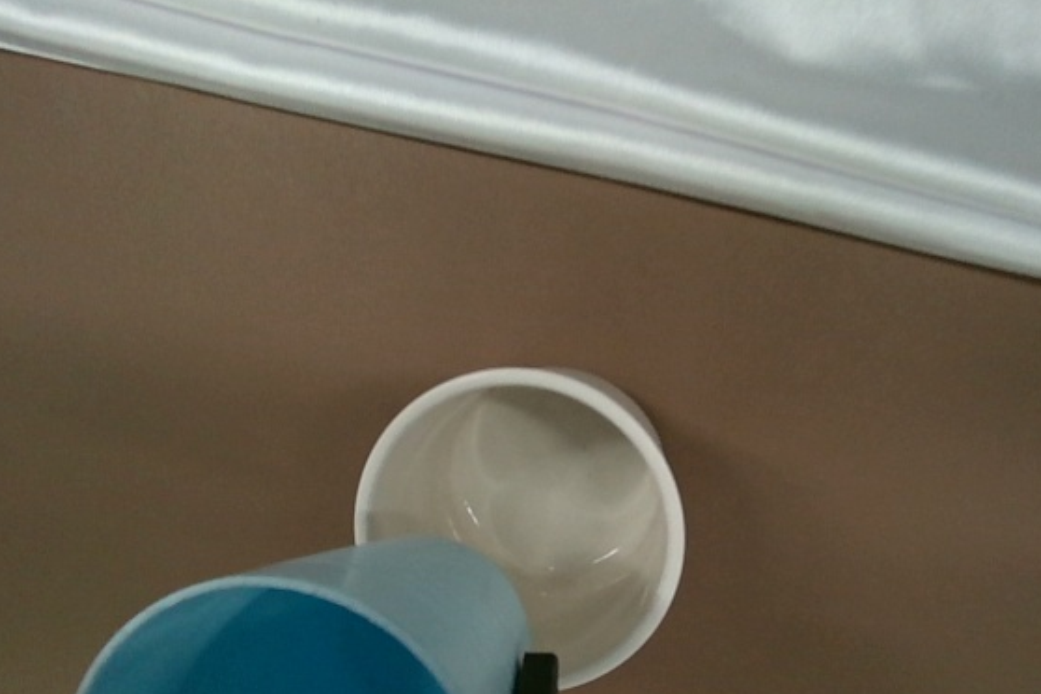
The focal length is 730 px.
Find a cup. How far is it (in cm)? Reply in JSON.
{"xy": [538, 467], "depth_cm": 28.3}
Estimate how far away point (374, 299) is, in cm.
28.4
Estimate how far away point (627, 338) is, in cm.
27.3
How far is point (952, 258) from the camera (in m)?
0.254
